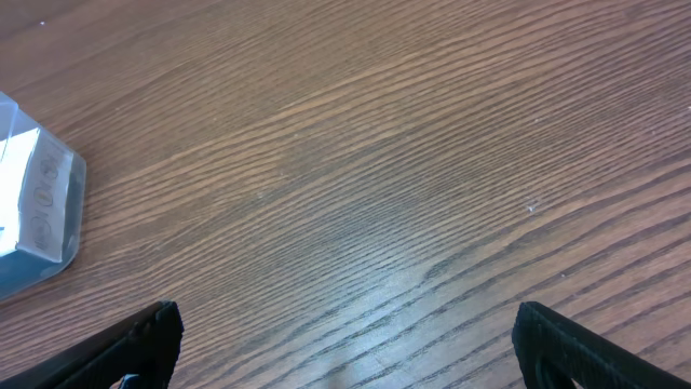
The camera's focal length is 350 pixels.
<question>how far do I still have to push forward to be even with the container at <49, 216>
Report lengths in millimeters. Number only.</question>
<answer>140</answer>
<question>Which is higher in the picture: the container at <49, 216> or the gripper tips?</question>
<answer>the container at <49, 216></answer>
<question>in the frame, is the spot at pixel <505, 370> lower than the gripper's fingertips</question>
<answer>yes</answer>
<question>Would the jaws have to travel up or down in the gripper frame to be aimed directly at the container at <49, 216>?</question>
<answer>down</answer>
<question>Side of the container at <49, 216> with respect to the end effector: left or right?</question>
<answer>left</answer>
